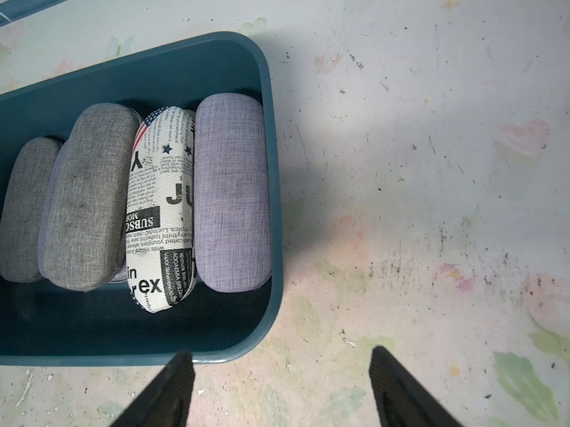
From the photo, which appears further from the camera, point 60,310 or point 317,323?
point 60,310

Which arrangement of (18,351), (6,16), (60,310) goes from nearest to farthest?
(18,351) < (60,310) < (6,16)

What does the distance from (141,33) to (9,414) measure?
0.475m

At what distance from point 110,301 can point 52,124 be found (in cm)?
21.2

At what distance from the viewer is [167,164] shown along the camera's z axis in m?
0.191

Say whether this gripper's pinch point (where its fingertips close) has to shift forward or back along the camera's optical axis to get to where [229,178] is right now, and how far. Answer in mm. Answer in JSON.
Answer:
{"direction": "forward", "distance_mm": 93}

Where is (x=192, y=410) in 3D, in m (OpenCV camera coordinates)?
(-0.090, 0.179, 0.225)

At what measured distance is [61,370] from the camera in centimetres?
25.7

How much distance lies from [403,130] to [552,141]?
0.382ft

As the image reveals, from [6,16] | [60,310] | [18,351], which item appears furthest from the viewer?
[6,16]

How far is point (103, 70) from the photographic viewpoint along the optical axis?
0.230 meters

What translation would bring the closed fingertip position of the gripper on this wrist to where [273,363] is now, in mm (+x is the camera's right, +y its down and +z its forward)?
(-7, 78, 127)

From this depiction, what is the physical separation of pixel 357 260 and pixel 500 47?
0.755ft

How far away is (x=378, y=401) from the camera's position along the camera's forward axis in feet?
0.284

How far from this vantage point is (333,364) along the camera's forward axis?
0.212 metres

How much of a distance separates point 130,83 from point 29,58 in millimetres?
304

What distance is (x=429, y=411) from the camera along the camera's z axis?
6.4 cm

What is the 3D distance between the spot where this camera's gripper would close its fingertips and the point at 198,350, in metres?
0.101

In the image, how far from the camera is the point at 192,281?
0.642 feet

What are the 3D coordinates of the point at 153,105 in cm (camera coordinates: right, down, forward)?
(-15.0, -11.5, 26.9)

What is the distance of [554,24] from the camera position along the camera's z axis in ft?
0.770

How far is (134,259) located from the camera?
190 mm

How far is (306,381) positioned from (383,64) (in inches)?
11.72

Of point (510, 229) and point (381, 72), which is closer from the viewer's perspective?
point (510, 229)

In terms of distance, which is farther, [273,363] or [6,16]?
[6,16]

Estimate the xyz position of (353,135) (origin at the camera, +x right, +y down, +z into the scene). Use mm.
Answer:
(69, -73, 248)

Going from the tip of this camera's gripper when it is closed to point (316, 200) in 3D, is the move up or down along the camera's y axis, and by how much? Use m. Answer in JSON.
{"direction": "up", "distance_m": 0.064}
